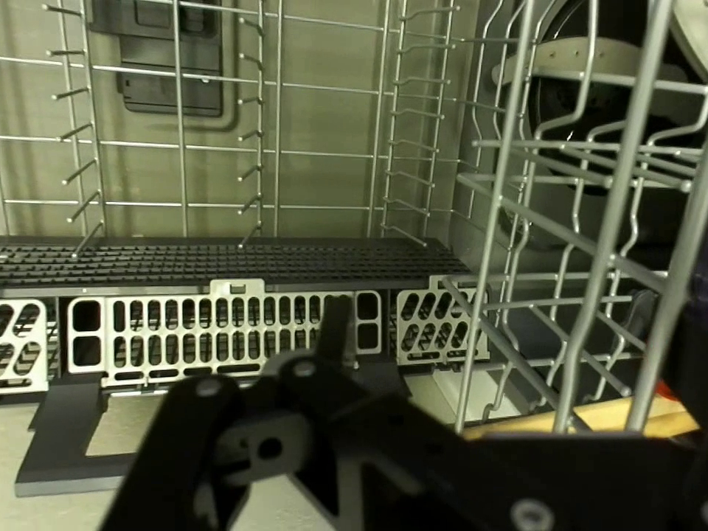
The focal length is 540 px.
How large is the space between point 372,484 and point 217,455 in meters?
0.028

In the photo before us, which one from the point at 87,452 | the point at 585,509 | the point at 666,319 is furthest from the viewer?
the point at 87,452

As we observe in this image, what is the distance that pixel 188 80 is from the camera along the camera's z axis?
56.5cm

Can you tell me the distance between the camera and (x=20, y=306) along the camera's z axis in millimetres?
410

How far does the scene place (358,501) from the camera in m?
0.099

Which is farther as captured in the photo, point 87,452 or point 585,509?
point 87,452

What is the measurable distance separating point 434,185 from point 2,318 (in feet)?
1.456

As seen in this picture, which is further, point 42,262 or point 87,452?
point 42,262

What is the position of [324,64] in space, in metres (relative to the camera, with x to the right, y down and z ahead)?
(-0.030, -0.216, 0.587)

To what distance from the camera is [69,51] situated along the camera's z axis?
1.739 ft

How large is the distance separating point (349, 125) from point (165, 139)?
19.5 cm

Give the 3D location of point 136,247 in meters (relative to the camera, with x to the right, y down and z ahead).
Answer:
(-0.203, -0.017, 0.531)

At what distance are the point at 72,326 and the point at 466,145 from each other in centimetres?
44.4

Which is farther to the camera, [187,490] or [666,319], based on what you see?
[666,319]

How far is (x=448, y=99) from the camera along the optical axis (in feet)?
1.999

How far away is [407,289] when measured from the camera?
493mm

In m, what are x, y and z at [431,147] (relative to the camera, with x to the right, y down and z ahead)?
(0.091, -0.138, 0.628)

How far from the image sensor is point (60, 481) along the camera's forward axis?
0.347 m

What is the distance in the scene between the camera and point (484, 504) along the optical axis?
0.229ft

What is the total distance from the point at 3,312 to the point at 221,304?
149mm

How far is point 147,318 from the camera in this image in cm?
43.6

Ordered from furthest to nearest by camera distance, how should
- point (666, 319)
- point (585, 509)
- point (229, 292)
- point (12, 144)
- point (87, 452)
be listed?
1. point (12, 144)
2. point (229, 292)
3. point (87, 452)
4. point (666, 319)
5. point (585, 509)

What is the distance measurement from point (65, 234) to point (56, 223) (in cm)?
1.4
